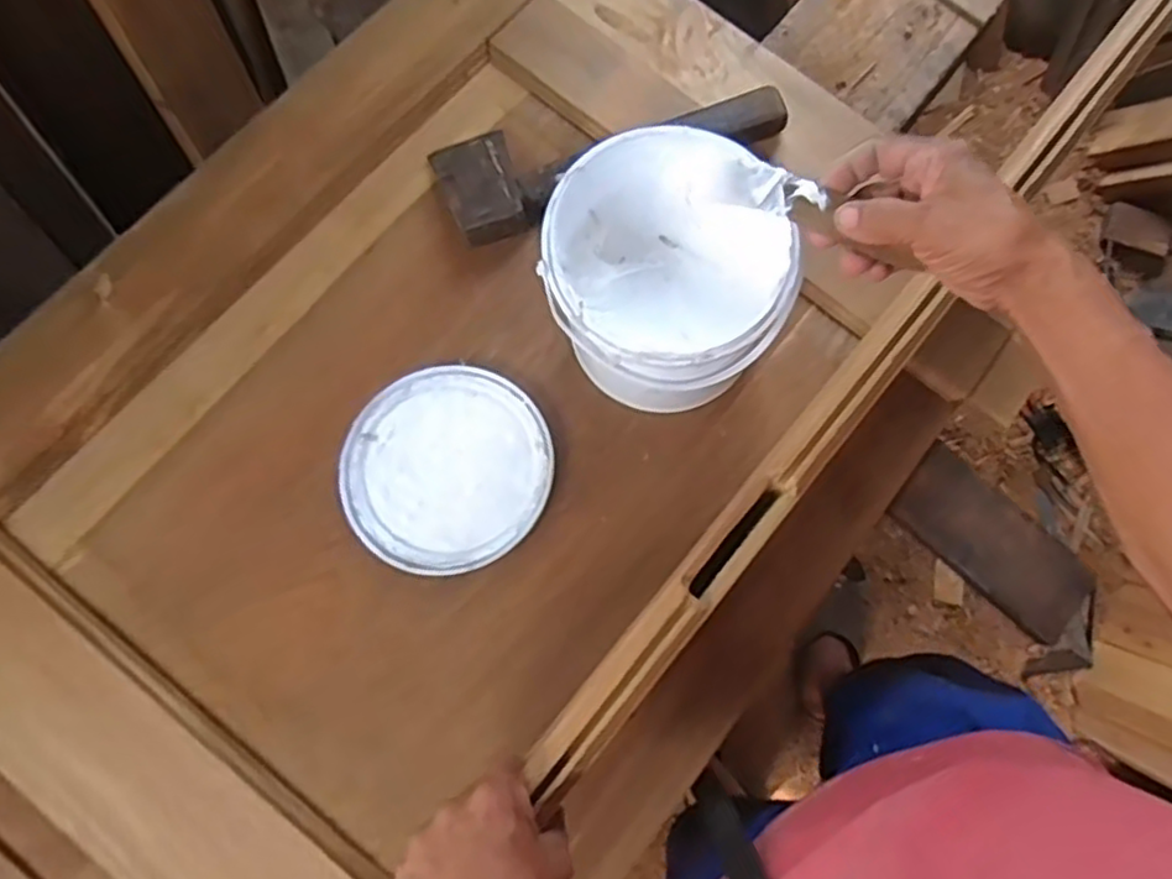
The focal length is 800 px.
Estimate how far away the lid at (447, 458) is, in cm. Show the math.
Endpoints: (337, 470), (554, 470)
Actual size ≈ 18.8 cm
Size in pixels = 554 − 337 = 217 px
Distance = focal length × actual size ÷ size in pixels = 800 × 18.8 ÷ 217 = 69.3 cm
